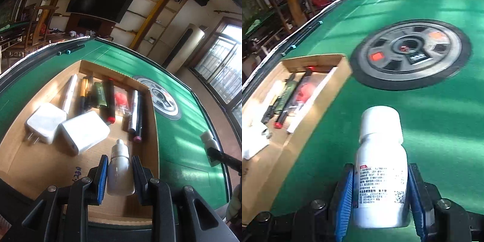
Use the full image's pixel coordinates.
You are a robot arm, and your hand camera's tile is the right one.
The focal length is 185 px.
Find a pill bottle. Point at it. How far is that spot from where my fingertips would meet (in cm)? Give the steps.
Where the fingertips would meet: at (382, 170), depth: about 12.9 cm
Pill bottle: at (381, 173), depth: about 10.0 cm
Forward = object depth - fingertip depth = 10.0 - 12.9 = -2.9 cm
Right of the fingertips: about -0.1 cm
Down from the fingertips: about -0.7 cm
Distance = sqrt(forward^2 + right^2 + down^2) = sqrt((-2.9)^2 + (-0.1)^2 + (-0.7)^2) = 3.0 cm
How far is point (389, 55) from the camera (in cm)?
31.7
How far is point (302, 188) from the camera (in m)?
0.212
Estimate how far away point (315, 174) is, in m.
0.219
